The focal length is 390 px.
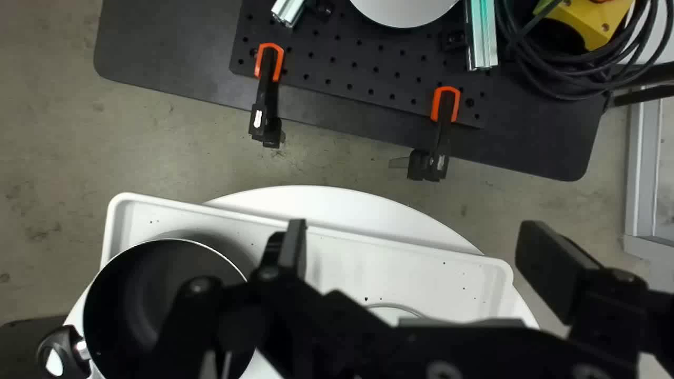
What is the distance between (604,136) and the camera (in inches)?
53.90

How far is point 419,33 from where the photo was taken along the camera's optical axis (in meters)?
0.450

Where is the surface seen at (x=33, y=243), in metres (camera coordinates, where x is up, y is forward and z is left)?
(-0.213, 1.555, 1.226)

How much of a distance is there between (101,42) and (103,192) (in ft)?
4.132

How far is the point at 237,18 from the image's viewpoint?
1.528 feet

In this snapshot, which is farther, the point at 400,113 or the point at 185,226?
the point at 185,226

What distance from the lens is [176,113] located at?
4.950 ft

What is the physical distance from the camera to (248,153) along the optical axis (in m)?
1.514

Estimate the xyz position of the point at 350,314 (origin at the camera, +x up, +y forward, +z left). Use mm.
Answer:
(-30, 92, -3)

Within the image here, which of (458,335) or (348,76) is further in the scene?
(348,76)

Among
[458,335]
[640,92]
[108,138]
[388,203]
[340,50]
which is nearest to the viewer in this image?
[458,335]

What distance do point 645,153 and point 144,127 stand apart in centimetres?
182.3

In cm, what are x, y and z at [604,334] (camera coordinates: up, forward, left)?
(-3.2, 8.7, -6.0)

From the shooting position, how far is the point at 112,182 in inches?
60.53

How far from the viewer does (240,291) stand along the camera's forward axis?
0.116m

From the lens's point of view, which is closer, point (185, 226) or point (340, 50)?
point (340, 50)

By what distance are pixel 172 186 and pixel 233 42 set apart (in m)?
1.198

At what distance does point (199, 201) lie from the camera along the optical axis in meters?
1.536

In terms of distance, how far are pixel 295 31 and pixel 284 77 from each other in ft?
0.174

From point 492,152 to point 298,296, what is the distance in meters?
0.426

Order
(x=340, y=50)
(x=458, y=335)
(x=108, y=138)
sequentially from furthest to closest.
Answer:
(x=108, y=138) → (x=340, y=50) → (x=458, y=335)

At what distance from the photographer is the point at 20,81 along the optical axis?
4.933ft

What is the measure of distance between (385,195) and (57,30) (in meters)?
1.405
